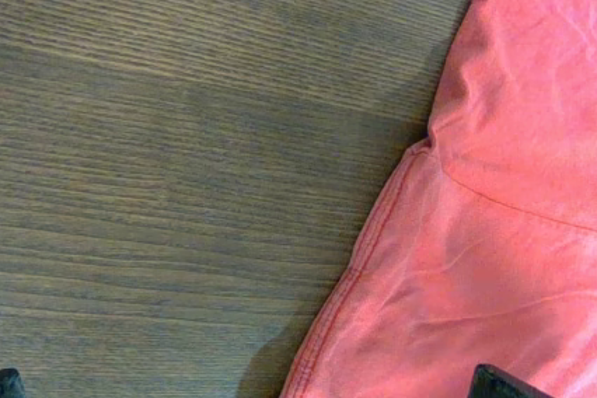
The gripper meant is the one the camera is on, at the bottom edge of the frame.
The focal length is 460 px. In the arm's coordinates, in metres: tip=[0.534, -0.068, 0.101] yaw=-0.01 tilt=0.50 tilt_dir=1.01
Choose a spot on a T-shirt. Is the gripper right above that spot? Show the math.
T-shirt: pixel (522, 271)
Where the gripper would land: (180, 299)
Error right in the picture ≈ 0.184 m
Error up in the picture ≈ 0.008 m
Picture right, in the arm's axes = (cos(yaw), sin(yaw)) = (cos(-0.01), sin(-0.01)) = (1.000, -0.010)
Picture up, in the arm's axes = (-sin(yaw), cos(yaw)) = (0.010, 1.000)
Move = error right × picture right + error up × picture up = 0.184 × (1.000, -0.010) + 0.008 × (0.010, 1.000) = (0.184, 0.006) m
Target = tip + move = (0.534, -0.068) + (0.184, 0.006) = (0.718, -0.062) m
Distance to move = √(0.184² + 0.006²) = 0.184 m
Lined up (within 0.02 m)? 0.184 ≥ 0.02, so no
